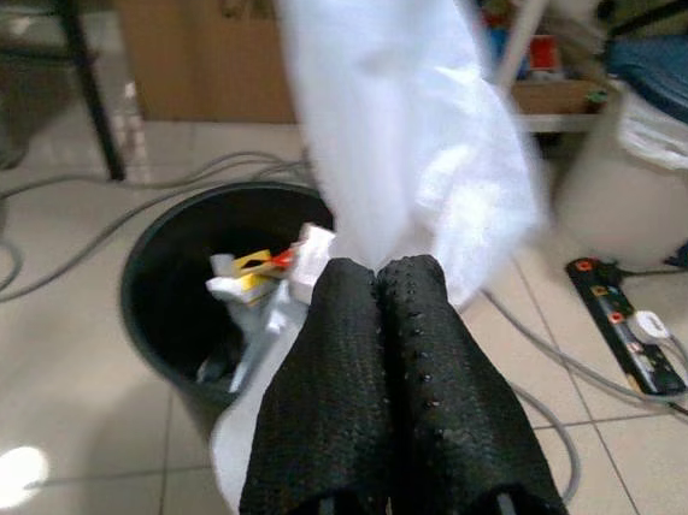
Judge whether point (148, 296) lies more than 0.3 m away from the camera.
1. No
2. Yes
2
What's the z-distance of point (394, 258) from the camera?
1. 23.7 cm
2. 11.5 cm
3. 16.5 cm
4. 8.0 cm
2
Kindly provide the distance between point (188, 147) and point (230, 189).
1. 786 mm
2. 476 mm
2
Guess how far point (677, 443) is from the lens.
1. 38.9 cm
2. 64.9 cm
2
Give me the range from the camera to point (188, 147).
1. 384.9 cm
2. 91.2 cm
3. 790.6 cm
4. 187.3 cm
2
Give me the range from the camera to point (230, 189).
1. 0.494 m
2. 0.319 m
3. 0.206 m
1
